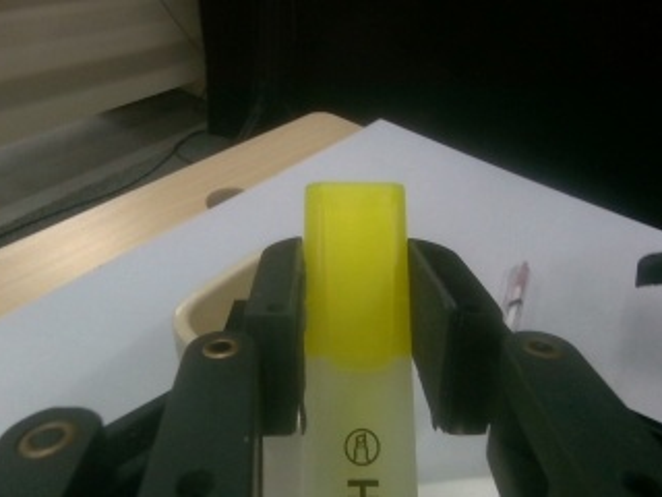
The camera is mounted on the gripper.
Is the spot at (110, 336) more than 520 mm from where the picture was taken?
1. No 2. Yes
1
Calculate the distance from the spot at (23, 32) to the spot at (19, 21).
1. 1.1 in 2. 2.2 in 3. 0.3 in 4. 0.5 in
1
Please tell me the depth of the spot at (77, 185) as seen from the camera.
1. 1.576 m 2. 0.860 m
1
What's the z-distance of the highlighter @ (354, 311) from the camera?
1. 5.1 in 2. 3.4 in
2
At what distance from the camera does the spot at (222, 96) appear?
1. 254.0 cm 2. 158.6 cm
2
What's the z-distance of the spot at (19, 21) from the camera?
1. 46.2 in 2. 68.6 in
1
